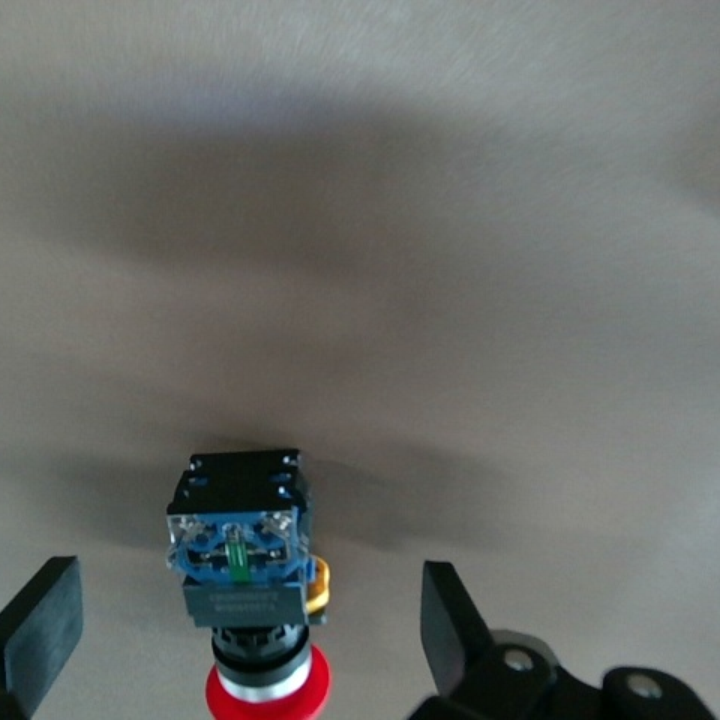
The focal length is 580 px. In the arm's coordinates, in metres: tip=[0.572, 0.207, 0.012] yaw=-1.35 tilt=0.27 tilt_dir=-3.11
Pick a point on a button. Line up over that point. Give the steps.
Button: at (246, 563)
Going straight down, the gripper lands at: (256, 573)
Error right in the image: about -0.001 m
Error up in the image: about 0.015 m
Image right, in the arm's axes = (cos(yaw), sin(yaw)) = (cos(-1.35), sin(-1.35)) = (0.219, -0.976)
Image up, in the arm's axes = (-sin(yaw), cos(yaw)) = (0.976, 0.219)
Move = error right * image right + error up * image up = -0.001 * (0.219, -0.976) + 0.015 * (0.976, 0.219) = (0.014, 0.004) m
Target = tip + move = (0.572, 0.207) + (0.014, 0.004) = (0.586, 0.211) m
Distance to move = sqrt(0.014^2 + 0.004^2) = 0.015 m
Lined up before the move (within 0.02 m)? 0.015 < 0.02, so yes
